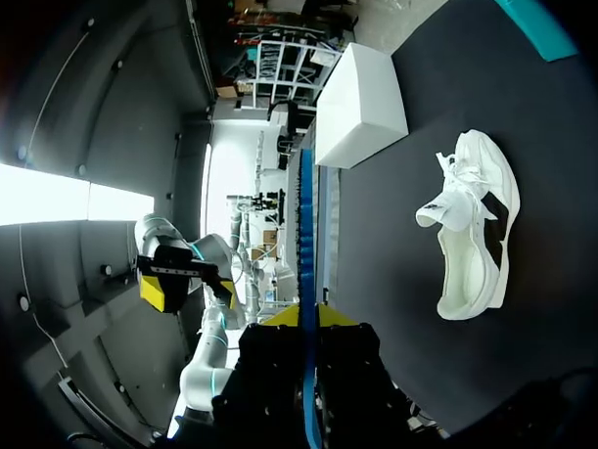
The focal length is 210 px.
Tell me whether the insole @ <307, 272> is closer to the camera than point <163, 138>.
Yep.

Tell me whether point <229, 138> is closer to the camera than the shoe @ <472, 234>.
Nope.

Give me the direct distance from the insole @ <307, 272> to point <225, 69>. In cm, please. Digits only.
379.4

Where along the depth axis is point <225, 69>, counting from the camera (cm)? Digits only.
254.8

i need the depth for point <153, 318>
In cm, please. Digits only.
292.7

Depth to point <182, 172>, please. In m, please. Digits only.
4.230

